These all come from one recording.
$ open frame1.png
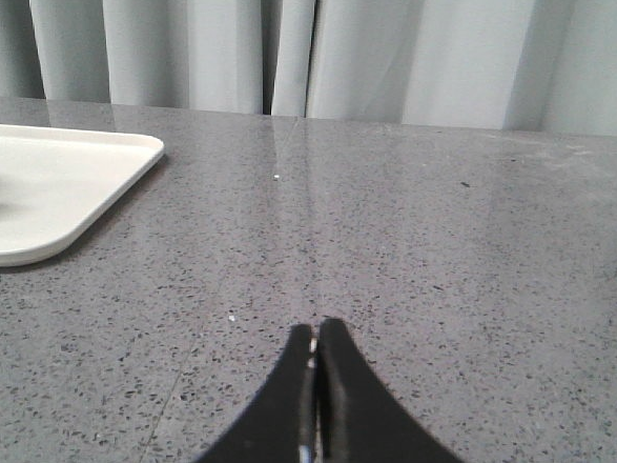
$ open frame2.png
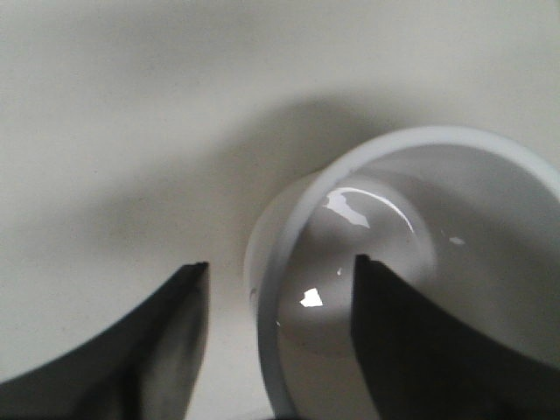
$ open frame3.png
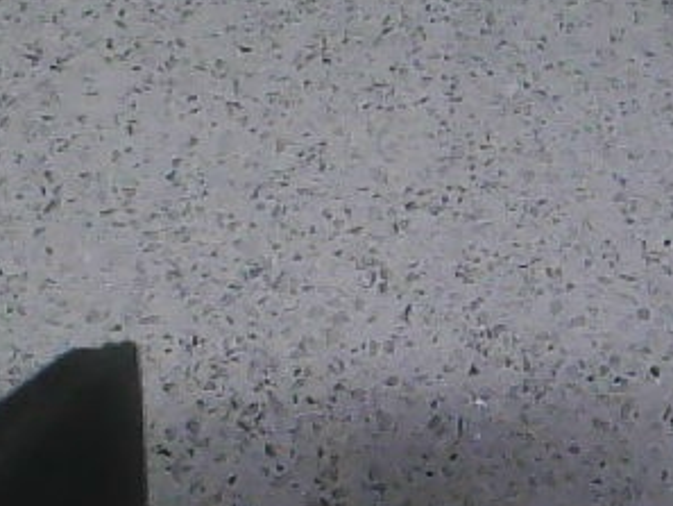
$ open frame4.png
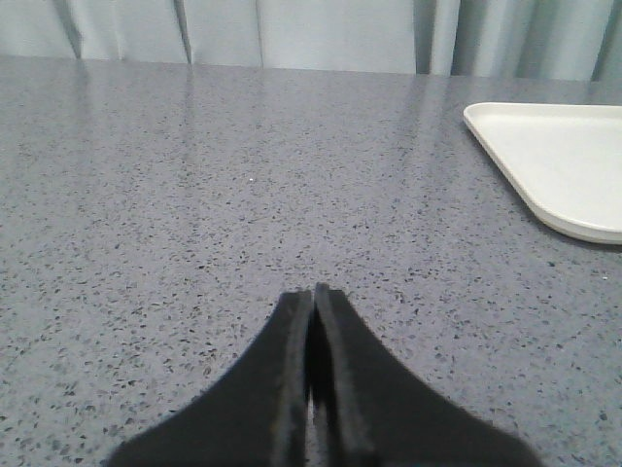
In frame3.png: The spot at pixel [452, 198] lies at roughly 0.263 metres from the camera.
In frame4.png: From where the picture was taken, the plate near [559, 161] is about 0.353 metres away.
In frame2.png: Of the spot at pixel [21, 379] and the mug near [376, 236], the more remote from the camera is the mug near [376, 236].
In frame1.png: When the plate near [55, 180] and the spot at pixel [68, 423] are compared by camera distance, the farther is the plate near [55, 180].
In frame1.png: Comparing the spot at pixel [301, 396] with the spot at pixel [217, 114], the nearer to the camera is the spot at pixel [301, 396].
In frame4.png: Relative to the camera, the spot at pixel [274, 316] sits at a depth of 0.103 metres.
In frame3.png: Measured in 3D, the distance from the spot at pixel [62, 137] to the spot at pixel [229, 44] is 0.046 metres.
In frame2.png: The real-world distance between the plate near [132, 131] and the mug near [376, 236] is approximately 0.114 metres.
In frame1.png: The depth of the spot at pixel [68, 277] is 0.287 metres.
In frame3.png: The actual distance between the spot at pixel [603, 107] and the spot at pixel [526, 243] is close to 0.043 metres.
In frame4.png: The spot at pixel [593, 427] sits 0.159 metres from the camera.
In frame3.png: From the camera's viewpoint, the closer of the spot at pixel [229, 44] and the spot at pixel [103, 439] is the spot at pixel [103, 439].
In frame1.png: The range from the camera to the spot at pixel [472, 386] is 0.224 metres.
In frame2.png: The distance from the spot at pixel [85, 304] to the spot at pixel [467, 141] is 0.151 metres.
